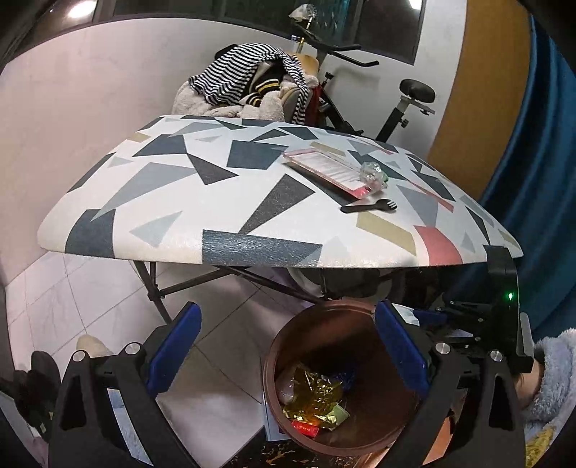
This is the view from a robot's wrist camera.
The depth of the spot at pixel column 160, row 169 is 294 mm.
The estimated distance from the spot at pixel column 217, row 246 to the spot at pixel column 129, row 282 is 703 mm.
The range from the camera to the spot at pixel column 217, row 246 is 201 mm.
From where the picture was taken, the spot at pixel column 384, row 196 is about 338 mm away.
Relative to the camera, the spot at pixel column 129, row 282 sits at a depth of 656 mm.
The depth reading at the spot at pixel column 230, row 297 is 711 mm.
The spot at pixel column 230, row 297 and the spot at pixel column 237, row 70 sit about 946 mm from each other.
